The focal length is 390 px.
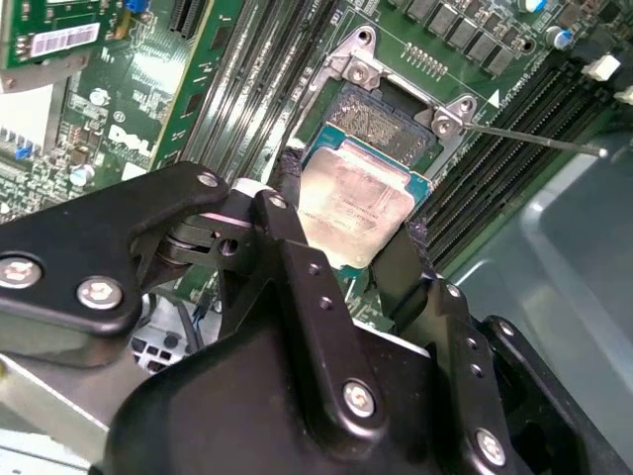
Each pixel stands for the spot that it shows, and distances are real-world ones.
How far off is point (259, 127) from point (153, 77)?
0.170ft

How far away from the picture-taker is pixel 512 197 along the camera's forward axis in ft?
0.667

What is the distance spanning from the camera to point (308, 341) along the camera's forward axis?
67 mm

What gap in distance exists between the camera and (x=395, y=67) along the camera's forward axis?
0.170m

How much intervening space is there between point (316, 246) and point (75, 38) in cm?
10.9

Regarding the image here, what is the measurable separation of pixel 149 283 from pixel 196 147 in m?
0.112

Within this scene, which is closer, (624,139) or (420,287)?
(420,287)

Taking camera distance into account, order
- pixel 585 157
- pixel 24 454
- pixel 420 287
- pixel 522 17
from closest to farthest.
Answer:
pixel 420 287 → pixel 522 17 → pixel 585 157 → pixel 24 454

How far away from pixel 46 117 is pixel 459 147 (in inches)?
7.71

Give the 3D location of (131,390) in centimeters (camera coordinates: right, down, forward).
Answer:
(-2.9, 2.4, 6.1)

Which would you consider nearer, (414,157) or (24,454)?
(414,157)

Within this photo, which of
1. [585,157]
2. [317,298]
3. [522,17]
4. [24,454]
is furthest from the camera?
[24,454]

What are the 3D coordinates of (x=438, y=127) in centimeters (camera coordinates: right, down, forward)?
(5.6, -4.9, 17.8)

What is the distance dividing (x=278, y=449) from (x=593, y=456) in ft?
0.225

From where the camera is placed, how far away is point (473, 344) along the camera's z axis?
9.4 cm

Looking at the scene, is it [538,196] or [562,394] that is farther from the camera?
[538,196]

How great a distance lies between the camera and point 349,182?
14.2 cm

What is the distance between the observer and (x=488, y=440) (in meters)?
0.068

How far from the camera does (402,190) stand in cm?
14.3

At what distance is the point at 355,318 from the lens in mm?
262

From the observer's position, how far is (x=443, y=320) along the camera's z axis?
101mm

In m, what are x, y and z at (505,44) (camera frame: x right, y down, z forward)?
(0.080, -0.080, 0.163)

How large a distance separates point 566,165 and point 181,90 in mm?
184
